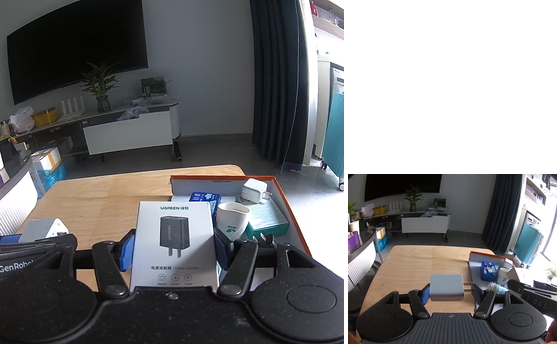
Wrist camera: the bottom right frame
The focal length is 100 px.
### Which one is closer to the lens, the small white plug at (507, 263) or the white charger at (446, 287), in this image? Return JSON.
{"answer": "white charger"}

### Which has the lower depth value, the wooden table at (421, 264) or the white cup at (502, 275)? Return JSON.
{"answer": "white cup"}

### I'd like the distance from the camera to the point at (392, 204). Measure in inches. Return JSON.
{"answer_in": 45.1}

